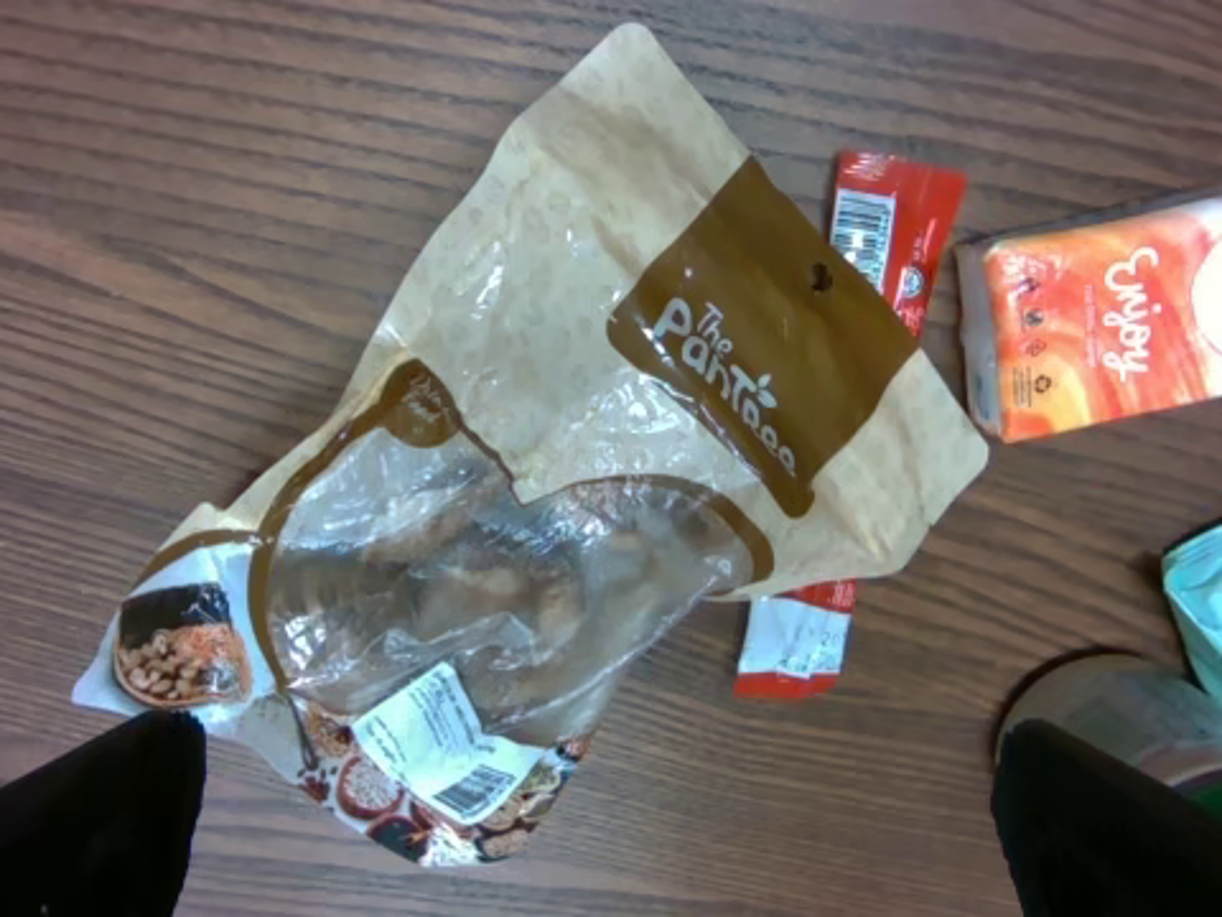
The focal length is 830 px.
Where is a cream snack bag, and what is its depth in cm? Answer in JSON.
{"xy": [647, 429], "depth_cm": 19.7}
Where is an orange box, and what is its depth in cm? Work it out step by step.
Pixel: (1129, 304)
Opposite edges: (1115, 212), (1158, 409)
Span in the image = √((1158 − 1115)² + (409 − 212)²) = 202 px
Actual span ≈ 5.1 cm
Depth = focal length × actual span ÷ span in the image = 830 × 5.1 ÷ 202 = 21.0 cm
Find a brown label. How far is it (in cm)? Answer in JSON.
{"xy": [754, 322], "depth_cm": 19.8}
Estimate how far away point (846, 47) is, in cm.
20.9
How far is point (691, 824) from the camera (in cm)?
27.5
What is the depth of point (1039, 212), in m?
0.221
